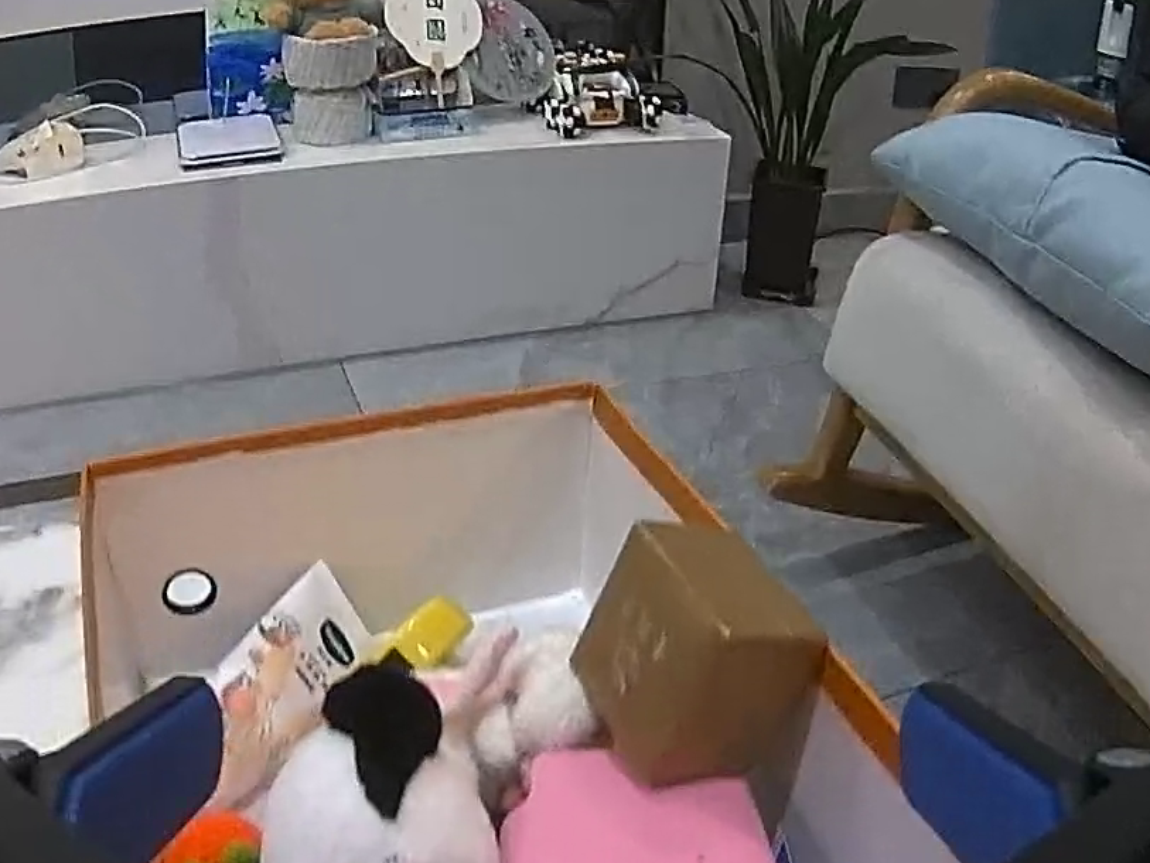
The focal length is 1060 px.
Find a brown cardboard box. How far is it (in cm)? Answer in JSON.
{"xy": [696, 655], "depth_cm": 28.5}
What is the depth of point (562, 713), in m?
0.328
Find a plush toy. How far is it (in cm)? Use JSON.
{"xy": [374, 821], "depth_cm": 25.7}
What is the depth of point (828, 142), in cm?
191.1
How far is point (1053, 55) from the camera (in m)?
1.926
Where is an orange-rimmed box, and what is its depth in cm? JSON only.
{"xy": [508, 501], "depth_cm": 44.5}
